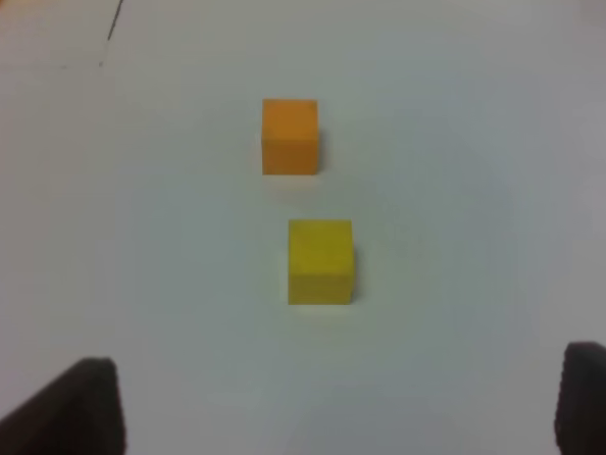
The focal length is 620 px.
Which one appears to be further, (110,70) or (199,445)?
(110,70)

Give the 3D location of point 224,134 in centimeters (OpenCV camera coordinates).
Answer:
(-6.3, -7.6, 50.6)

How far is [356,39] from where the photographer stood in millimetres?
589

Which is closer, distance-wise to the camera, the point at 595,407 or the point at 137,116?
the point at 595,407

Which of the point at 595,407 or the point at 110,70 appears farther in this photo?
the point at 110,70

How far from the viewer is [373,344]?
0.397m

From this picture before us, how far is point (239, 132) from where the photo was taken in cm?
50.8

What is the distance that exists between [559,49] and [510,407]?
37.3 cm

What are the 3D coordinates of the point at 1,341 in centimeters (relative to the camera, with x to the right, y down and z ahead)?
(-18.5, 7.0, 39.0)

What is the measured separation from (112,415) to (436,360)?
0.997 feet

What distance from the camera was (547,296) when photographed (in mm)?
424

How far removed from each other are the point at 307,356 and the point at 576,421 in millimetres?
286

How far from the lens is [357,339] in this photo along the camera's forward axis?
0.398m

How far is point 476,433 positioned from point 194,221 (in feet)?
0.771

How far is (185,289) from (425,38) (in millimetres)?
346

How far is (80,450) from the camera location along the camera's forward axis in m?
0.102

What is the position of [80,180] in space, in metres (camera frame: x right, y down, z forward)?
(-0.166, -0.035, 0.470)

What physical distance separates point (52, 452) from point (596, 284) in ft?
1.361

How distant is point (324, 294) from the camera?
1.310 ft

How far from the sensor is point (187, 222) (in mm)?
450

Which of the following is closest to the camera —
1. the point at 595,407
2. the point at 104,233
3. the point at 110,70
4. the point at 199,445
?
the point at 595,407

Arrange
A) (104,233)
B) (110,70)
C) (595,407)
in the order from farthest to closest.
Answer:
1. (110,70)
2. (104,233)
3. (595,407)

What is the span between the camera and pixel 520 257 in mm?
442
